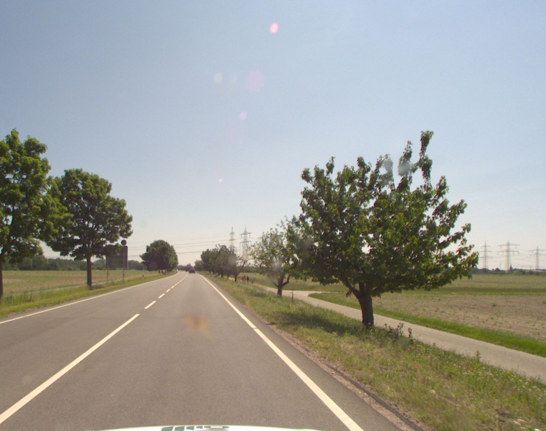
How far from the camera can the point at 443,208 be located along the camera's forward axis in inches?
515

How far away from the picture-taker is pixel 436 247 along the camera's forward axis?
13.2 m

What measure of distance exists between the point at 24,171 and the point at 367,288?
16725mm

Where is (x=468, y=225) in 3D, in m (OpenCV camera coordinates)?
(5.12, 0.36, 12.72)

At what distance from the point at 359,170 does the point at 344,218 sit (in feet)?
5.54

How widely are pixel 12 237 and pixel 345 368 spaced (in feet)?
60.2

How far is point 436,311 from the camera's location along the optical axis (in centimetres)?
2935

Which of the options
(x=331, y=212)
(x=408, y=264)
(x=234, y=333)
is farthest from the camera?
(x=331, y=212)

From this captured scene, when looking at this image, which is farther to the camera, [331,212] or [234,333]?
[331,212]

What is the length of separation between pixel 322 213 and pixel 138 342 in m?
8.29

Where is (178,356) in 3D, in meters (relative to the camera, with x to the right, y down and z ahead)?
(-1.65, 2.42, 6.96)

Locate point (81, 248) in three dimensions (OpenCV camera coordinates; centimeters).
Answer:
(-1587, 259, 3234)

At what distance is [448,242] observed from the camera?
42.9 ft

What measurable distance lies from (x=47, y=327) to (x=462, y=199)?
11914 mm

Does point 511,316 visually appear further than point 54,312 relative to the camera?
Yes

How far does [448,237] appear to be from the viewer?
13.0 metres

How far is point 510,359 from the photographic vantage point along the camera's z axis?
1377 cm

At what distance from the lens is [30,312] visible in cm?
1352

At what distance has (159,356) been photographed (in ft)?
22.5

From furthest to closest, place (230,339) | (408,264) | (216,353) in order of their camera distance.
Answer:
(408,264) > (230,339) > (216,353)

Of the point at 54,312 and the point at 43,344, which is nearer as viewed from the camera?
the point at 43,344

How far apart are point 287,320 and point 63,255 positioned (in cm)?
2671

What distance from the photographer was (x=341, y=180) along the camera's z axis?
570 inches
